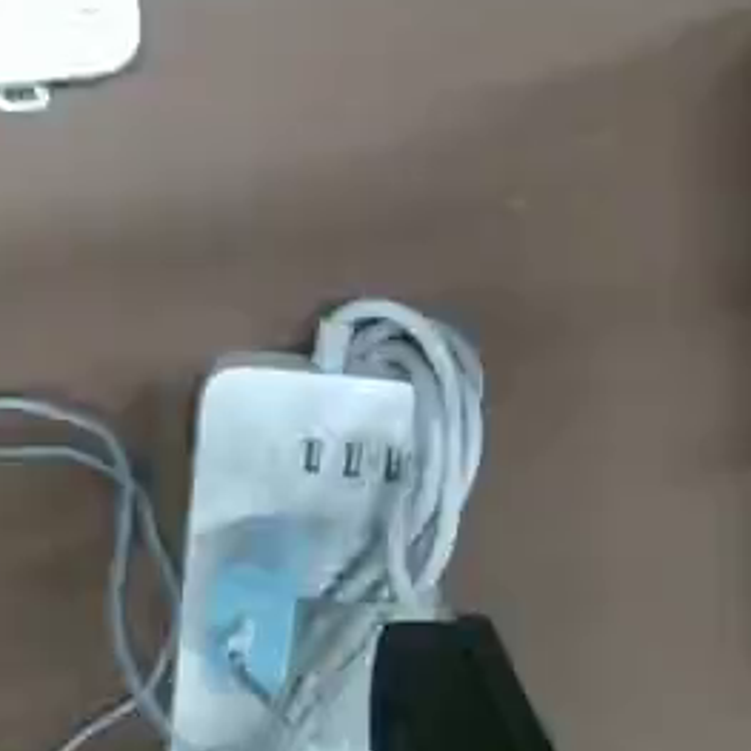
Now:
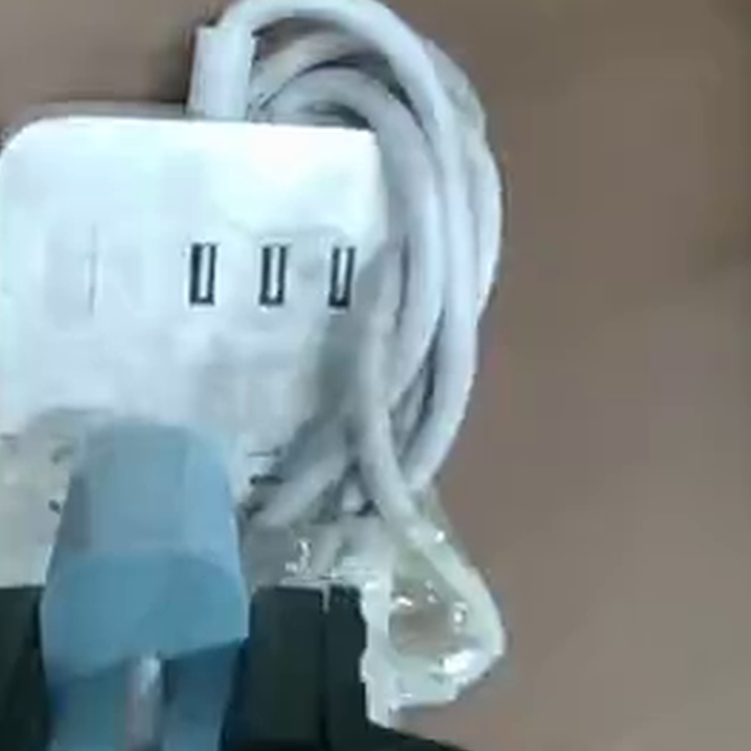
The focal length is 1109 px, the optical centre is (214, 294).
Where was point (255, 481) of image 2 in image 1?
[333, 575]
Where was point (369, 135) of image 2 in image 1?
[410, 386]
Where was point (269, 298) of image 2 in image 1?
[349, 472]
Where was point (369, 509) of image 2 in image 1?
[394, 599]
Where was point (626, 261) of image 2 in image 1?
[615, 463]
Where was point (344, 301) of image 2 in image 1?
[393, 477]
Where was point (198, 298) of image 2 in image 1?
[309, 468]
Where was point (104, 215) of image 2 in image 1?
[260, 420]
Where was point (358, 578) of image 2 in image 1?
hidden
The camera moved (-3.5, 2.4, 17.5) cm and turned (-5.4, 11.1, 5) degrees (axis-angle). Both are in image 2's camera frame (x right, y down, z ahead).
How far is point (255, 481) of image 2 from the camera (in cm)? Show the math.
Same point in image 1: (333, 575)
Lens distortion: small
Without the rotation = (333, 575) rotated by (5.4, -11.1, -5) degrees = (136, 463)
Shift in x = 136 - 255 = -119 px
Pixels from centre = 136 - 214 = -78 px
Depth = (focal length · move right - pixels from centre · move ahead) / shift = (1109 · (-3.5) - (-78) · 17.5) / (-119) = (-3881.5 - (-1365)) / (-119) = -2516.5 / (-119) = 21.1 cm
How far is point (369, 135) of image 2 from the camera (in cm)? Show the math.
Same point in image 1: (410, 386)
Lens distortion: small
Without the rotation = (410, 386) rotated by (5.4, -11.1, -5) degrees = (196, 273)
Shift in x = 196 - 369 = -173 px
Pixels from centre = 196 - 214 = -18 px
Depth = (focal length · move right - pixels from centre · move ahead) / shift = (1109 · (-3.5) - (-18) · 17.5) / (-173) = (-3881.5 - (-315)) / (-173) = -3566.5 / (-173) = 20.6 cm
